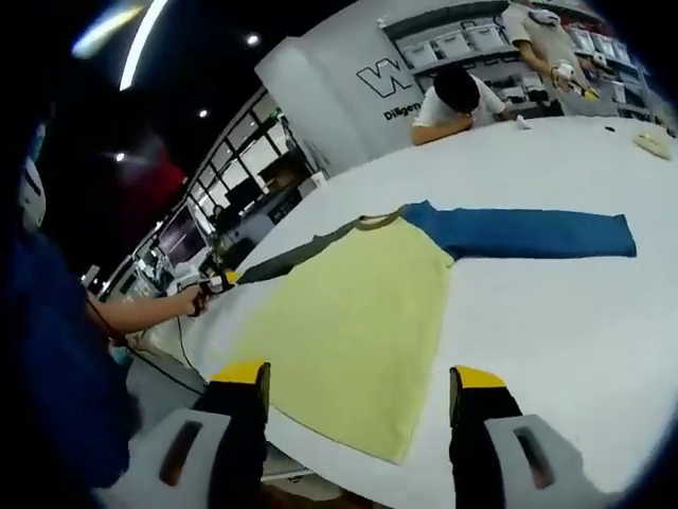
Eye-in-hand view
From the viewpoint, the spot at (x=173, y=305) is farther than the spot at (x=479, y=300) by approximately 21.8 cm.
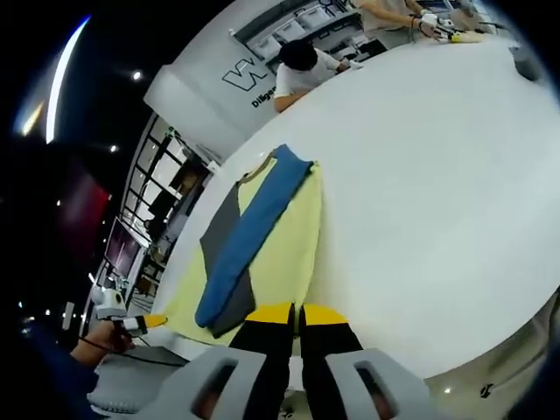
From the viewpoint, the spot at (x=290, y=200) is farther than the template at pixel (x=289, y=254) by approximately 7.4 cm.
